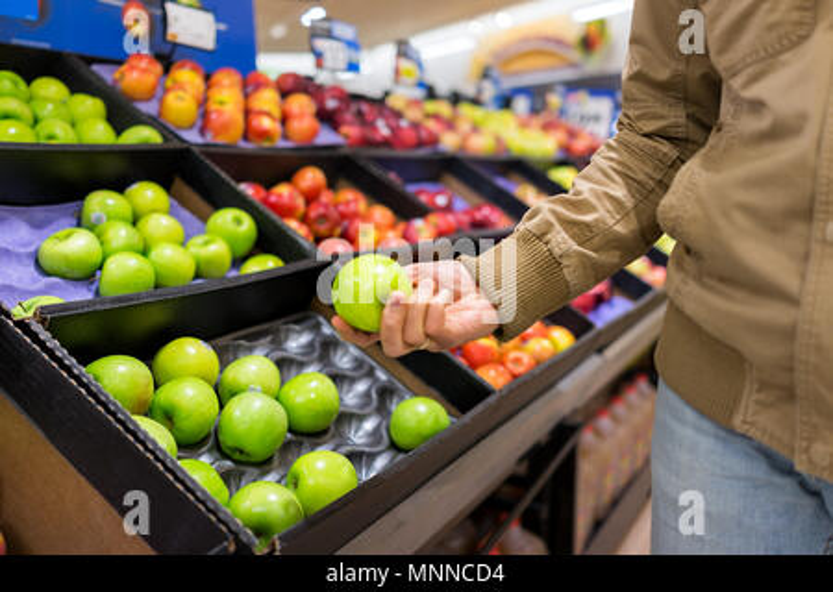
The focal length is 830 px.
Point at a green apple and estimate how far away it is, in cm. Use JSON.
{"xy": [367, 289], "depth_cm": 85.7}
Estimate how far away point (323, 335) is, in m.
1.178
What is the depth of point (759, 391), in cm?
74.9
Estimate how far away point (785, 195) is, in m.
0.710
